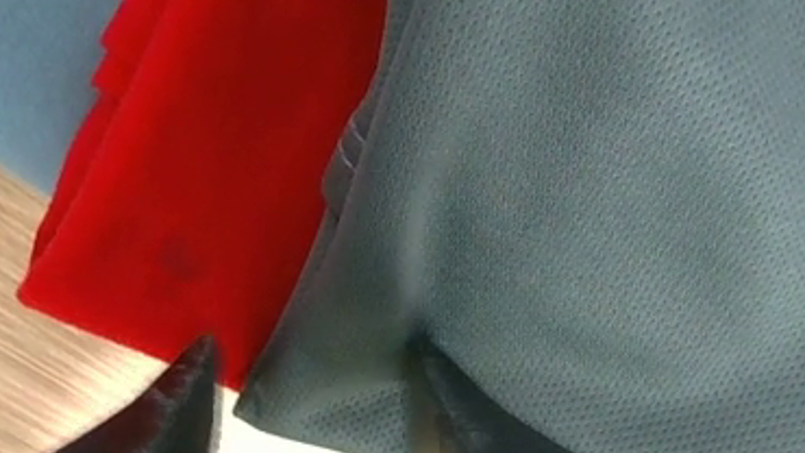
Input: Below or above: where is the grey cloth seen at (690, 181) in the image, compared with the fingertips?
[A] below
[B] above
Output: B
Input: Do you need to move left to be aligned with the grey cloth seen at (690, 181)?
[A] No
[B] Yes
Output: A
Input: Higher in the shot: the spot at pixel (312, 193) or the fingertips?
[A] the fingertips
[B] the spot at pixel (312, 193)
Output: B
